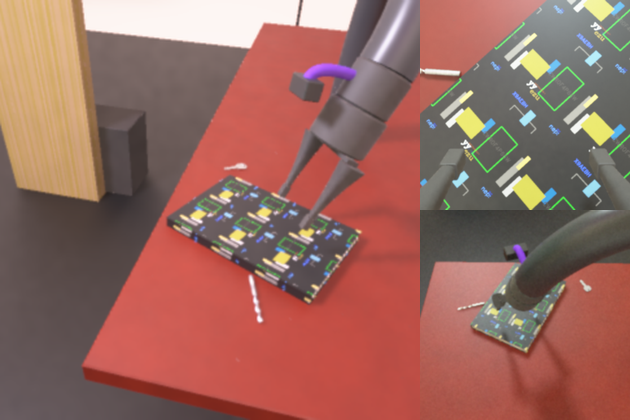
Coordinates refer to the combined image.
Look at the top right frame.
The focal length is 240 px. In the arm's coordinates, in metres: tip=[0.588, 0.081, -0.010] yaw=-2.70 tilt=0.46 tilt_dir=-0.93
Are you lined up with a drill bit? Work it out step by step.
Drill bit: at (426, 71)
Where the gripper would land: (532, 153)
Gap right in the picture ≈ -0.101 m
Gap up in the picture ≈ 0.074 m
Picture right, in the arm's axes = (cos(yaw), sin(yaw)) = (cos(-2.70), sin(-2.70)) = (-0.904, -0.427)
Picture up, in the arm's axes = (-sin(yaw), cos(yaw)) = (0.427, -0.904)
Move = gap right × picture right + gap up × picture up = -0.101 × (-0.904, -0.427) + 0.074 × (0.427, -0.904) = (0.123, -0.024) m
Goal = tip + move = (0.588, 0.081) + (0.123, -0.024) = (0.711, 0.057) m
Distance to move = √(0.123² + (-0.024)²) = 0.125 m
Lined up (within 0.02 m)? 0.125 ≥ 0.02, so no
